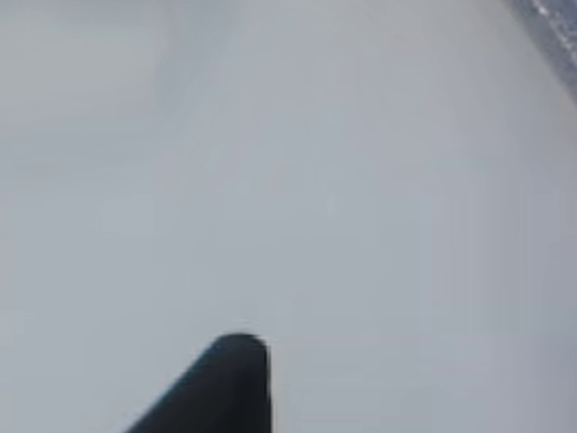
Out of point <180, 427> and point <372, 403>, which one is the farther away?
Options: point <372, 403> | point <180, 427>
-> point <372, 403>
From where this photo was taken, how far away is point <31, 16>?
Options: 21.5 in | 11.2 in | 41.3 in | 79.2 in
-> 11.2 in
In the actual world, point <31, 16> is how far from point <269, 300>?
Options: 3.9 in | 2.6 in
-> 3.9 in
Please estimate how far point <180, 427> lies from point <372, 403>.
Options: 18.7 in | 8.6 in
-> 8.6 in
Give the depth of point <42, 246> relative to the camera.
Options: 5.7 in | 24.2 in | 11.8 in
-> 11.8 in
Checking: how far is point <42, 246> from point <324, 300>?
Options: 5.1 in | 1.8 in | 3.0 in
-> 3.0 in
